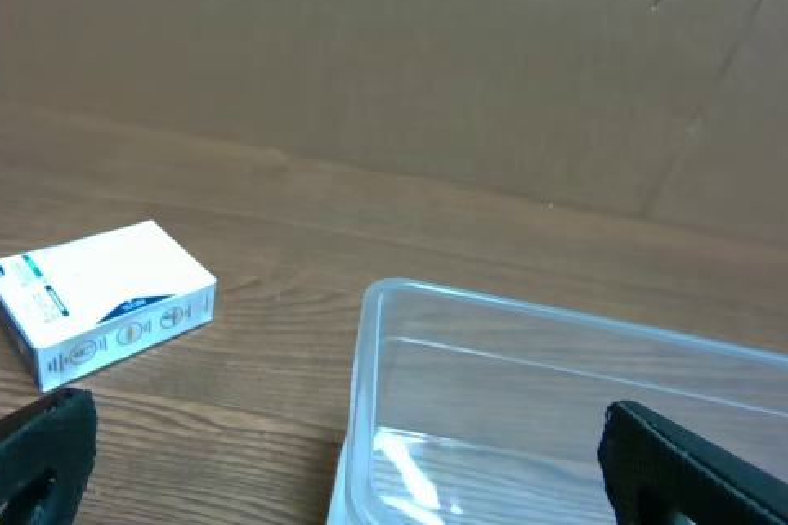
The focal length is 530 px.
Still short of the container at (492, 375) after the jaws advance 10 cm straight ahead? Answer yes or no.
Yes.
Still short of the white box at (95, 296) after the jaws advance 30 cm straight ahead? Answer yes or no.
No.
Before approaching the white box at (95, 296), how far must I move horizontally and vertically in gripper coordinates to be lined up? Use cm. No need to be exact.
14 cm to the left and 9 cm down.
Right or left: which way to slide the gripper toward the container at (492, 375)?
Right.
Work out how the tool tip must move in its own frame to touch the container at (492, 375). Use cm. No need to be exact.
8 cm to the right, 12 cm down and 15 cm forward.
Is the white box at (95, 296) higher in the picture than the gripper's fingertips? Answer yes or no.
Yes.
